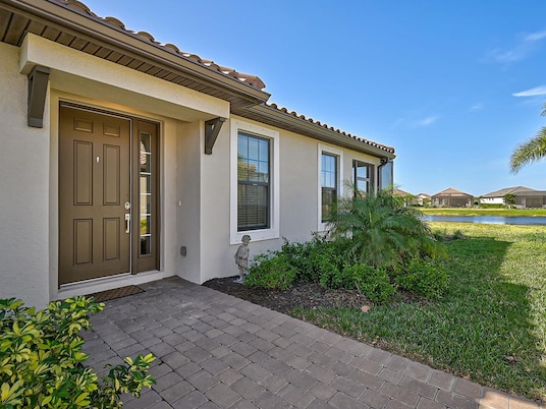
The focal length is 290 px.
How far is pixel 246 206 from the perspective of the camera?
5720 millimetres

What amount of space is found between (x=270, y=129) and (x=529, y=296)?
5.15 m

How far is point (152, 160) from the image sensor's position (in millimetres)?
5102

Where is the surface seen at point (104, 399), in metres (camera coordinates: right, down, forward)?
(-0.79, 0.92, 1.43)

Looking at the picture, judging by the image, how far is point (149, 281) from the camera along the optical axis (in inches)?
193

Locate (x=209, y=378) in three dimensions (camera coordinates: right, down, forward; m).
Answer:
(-0.51, 1.41, 2.40)

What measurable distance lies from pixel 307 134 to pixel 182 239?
3.60 m

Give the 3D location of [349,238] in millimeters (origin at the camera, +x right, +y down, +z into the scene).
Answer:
(1330, 581, 4935)

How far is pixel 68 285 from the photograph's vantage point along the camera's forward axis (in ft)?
13.9

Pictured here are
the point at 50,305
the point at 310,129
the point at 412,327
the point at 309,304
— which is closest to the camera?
the point at 50,305

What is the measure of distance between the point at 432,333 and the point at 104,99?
479 cm

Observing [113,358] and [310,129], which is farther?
[310,129]

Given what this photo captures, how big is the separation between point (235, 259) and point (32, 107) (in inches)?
129

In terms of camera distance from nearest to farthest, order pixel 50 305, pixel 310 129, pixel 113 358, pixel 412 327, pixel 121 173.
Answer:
1. pixel 50 305
2. pixel 113 358
3. pixel 412 327
4. pixel 121 173
5. pixel 310 129

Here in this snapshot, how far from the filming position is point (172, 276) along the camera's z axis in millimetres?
5207

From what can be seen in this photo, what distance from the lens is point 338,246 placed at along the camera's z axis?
5.05 metres

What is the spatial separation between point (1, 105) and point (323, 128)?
206 inches

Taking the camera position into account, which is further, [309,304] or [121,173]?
[121,173]

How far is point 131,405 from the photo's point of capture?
2.12 m

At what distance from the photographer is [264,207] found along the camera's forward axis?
6102mm

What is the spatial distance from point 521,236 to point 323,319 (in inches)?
467

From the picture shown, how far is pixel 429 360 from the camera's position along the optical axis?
257cm

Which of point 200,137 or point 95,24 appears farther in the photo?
point 200,137
